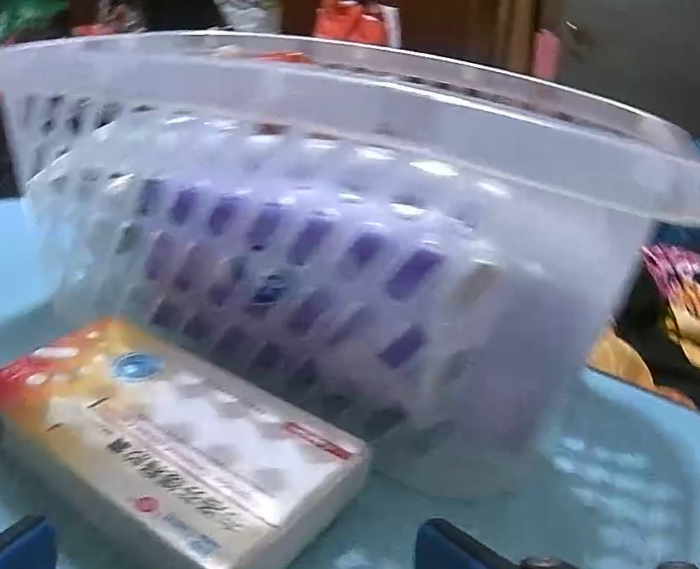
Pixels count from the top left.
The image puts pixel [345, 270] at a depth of 0.192 m.
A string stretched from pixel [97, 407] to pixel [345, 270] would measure 0.091 m.
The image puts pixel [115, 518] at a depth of 0.155 m.
